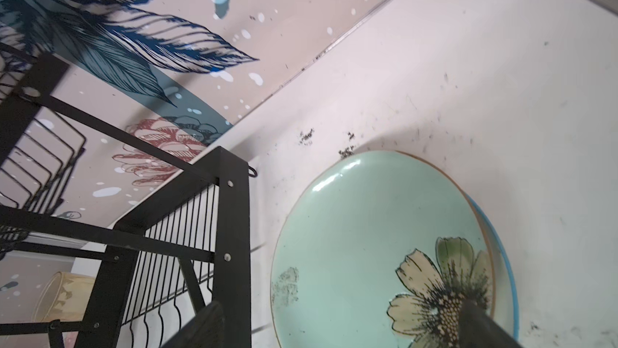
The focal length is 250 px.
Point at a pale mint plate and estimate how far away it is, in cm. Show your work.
Pixel: (389, 247)
Edges: (272, 273), (511, 273)
Apparent size = 511 − 272 = 239 px
Actual size ≈ 21.2 cm
Depth = focal length × actual size ÷ apparent size = 250 × 21.2 ÷ 239 = 22.2 cm
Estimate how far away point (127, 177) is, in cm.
58.5
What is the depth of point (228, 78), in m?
0.471
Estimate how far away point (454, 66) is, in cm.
28.6
